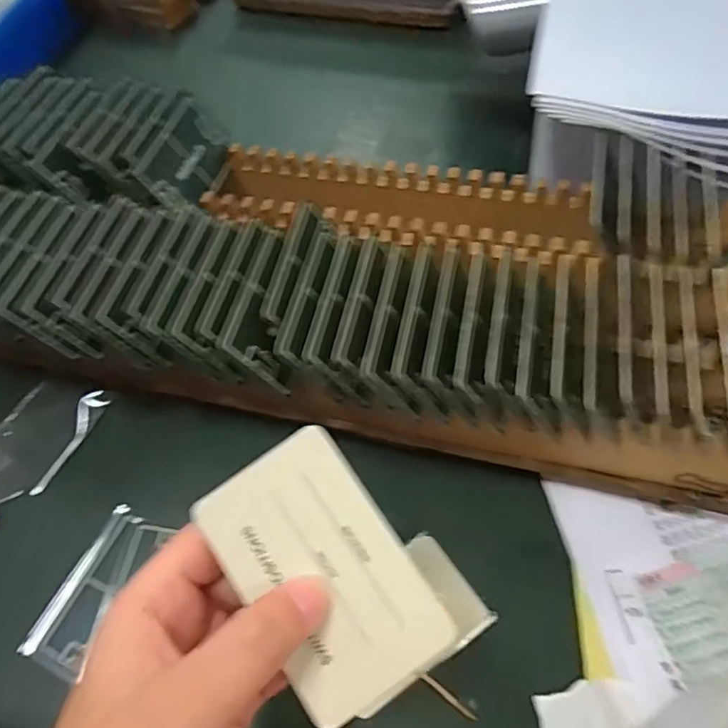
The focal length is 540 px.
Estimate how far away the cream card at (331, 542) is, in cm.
18.4
